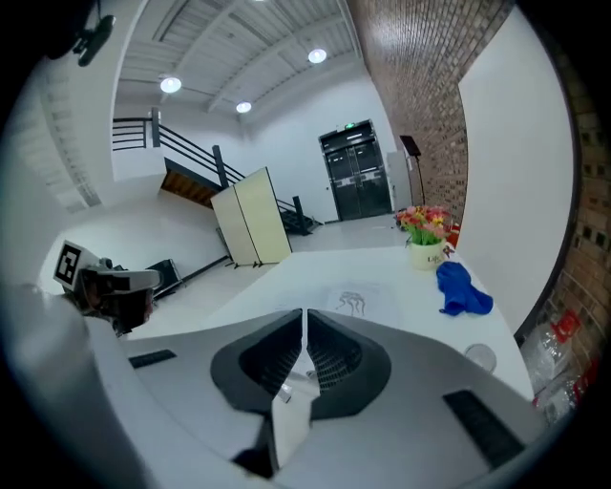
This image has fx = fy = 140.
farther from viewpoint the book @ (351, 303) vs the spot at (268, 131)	spot at (268, 131)
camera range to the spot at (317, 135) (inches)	180
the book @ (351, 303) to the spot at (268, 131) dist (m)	7.05
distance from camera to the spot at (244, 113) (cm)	518
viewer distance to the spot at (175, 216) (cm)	322
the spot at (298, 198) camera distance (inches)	172
